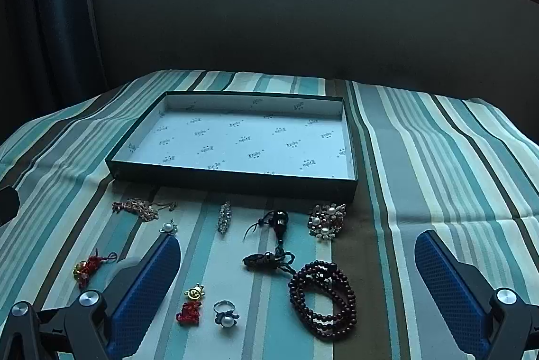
Check whether the width of the pearl brooch at (327,215) is under 8 centimeters. Format: JSON
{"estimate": true}
Any idea how far the pearl brooch at (327,215) is from the empty shallow tray at (232,182), in cm? No need to be exact. Format: JSON
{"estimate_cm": 12}
What distance is the black tassel pendant at (276,241) from the camera at, in cm? No need to be exact. Format: JSON
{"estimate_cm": 30}
Checking: how far is the empty shallow tray at (232,182) from my camera right now, in cm? No need to be exact. Format: JSON
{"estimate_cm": 33}
I'd like the distance from the camera to the pearl brooch at (327,215). (in cm) No need to be exact. Format: JSON
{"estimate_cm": 31}
